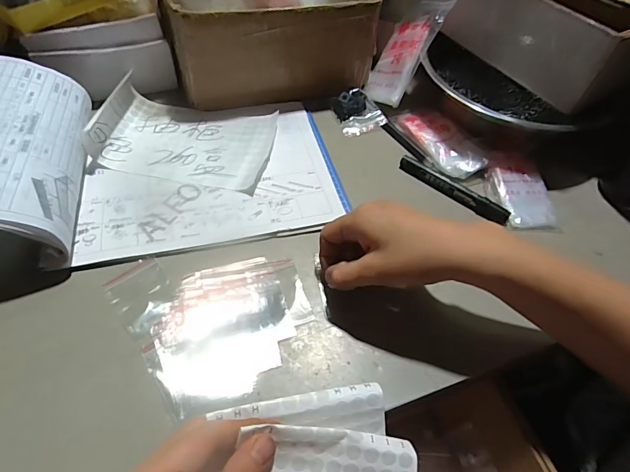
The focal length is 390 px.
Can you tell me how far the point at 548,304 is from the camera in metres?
0.287

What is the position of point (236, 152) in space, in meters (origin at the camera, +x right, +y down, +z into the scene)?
(-0.092, -0.098, 0.461)

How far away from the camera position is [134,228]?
0.387 metres

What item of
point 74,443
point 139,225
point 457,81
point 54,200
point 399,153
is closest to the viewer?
point 74,443

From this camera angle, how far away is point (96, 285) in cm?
35.0

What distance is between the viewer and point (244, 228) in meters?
0.398

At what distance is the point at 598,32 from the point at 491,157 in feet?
0.496

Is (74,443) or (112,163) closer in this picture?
(74,443)

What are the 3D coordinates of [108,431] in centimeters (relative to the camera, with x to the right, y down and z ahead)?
(-14.8, 14.0, 28.2)

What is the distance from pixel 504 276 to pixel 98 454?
0.310 meters

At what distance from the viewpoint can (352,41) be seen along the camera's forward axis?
0.494 metres

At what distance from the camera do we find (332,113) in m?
0.529

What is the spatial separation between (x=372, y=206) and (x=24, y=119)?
0.333 metres

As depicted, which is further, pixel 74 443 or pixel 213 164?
pixel 213 164

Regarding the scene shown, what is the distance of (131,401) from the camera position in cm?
29.5

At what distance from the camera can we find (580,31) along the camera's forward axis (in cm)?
39.9

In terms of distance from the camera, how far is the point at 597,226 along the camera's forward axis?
0.430 metres

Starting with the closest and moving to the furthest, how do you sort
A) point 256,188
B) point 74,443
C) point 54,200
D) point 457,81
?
point 74,443
point 54,200
point 256,188
point 457,81

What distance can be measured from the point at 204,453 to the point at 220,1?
47.9 centimetres

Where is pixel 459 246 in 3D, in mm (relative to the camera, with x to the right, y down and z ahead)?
(105, 7, 287)

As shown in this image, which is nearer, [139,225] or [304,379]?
[304,379]

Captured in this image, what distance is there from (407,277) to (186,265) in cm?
20.0

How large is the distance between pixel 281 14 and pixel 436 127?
0.228 m
